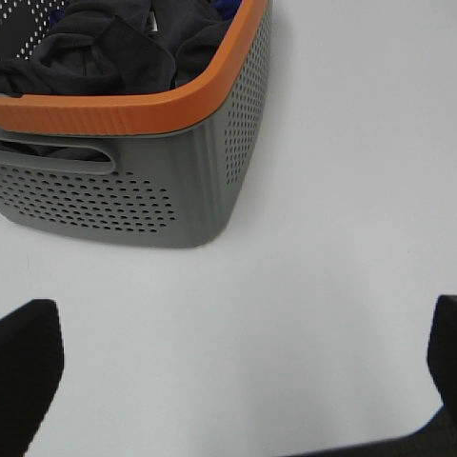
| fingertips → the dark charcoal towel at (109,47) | 41 cm |
